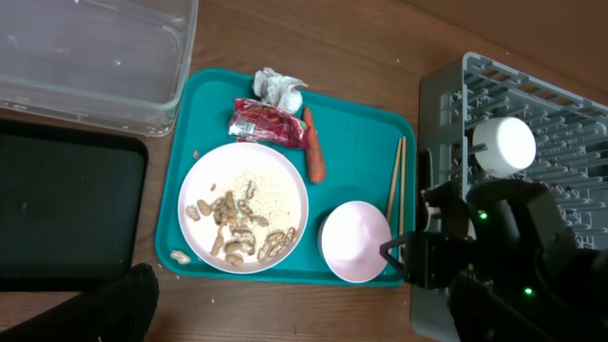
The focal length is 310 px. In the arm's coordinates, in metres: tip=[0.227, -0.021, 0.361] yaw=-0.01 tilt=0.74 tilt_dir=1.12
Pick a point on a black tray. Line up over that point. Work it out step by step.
Black tray: pixel (66, 209)
Spot straight below the gripper: (208, 244)
Offset right in the picture ≈ -0.175 m
Offset up in the picture ≈ 0.041 m
Picture right, in the arm's axes = (cos(yaw), sin(yaw)) = (cos(-0.01), sin(-0.01)) = (1.000, -0.010)
Picture up, in the arm's axes = (-sin(yaw), cos(yaw)) = (0.010, 1.000)
Move = offset right * picture right + offset up * picture up = -0.175 * (1.000, -0.010) + 0.041 * (0.010, 1.000) = (-0.175, 0.043) m
Goal = tip + move = (0.227, -0.021) + (-0.175, 0.043) = (0.052, 0.022) m
Length of the move = sqrt((-0.175)^2 + 0.043^2) = 0.180 m
Already lined up (within 0.02 m)? 0.180 >= 0.02, so no
